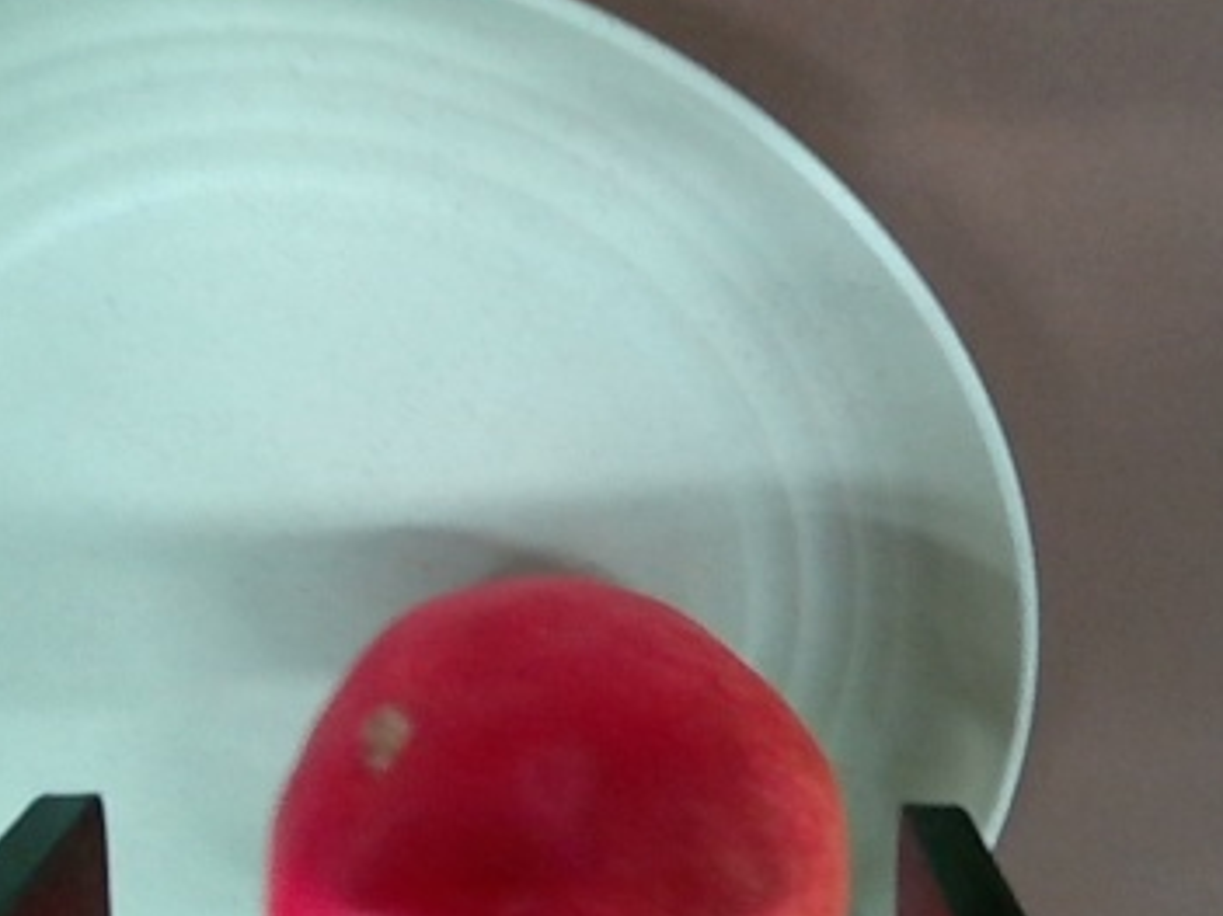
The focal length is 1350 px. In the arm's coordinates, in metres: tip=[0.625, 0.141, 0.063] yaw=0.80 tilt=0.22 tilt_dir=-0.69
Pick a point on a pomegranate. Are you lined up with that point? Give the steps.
Pomegranate: pixel (559, 865)
Where the gripper would land: (515, 833)
Offset right in the image ≈ 0.005 m
Offset up in the image ≈ 0.006 m (measured in the arm's xy plane; from this camera angle, the point appears below the landing spot)
Image right, in the arm's axes = (cos(yaw), sin(yaw)) = (cos(0.80), sin(0.80)) = (0.697, 0.717)
Image up, in the arm's axes = (-sin(yaw), cos(yaw)) = (-0.717, 0.697)
Move = offset right * image right + offset up * image up = 0.005 * (0.697, 0.717) + 0.006 * (-0.717, 0.697) = (-0.001, 0.008) m
Target = tip + move = (0.625, 0.141) + (-0.001, 0.008) = (0.624, 0.149) m
Length of the move = sqrt((-0.001)^2 + 0.008^2) = 0.008 m
Lined up (within 0.02 m)? 0.008 < 0.02, so yes
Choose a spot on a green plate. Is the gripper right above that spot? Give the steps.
Green plate: pixel (1, 409)
Where the gripper would land: (515, 833)
Offset right in the image ≈ -0.079 m
Offset up in the image ≈ 0.034 m
Image right, in the arm's axes = (cos(yaw), sin(yaw)) = (cos(0.80), sin(0.80)) = (0.697, 0.717)
Image up, in the arm's axes = (-sin(yaw), cos(yaw)) = (-0.717, 0.697)
Move = offset right * image right + offset up * image up = -0.079 * (0.697, 0.717) + 0.034 * (-0.717, 0.697) = (-0.079, -0.033) m
Target = tip + move = (0.625, 0.141) + (-0.079, -0.033) = (0.546, 0.108) m
Length of the move = sqrt((-0.079)^2 + (-0.033)^2) = 0.086 m
Lined up (within 0.02 m)? 0.086 >= 0.02, so no
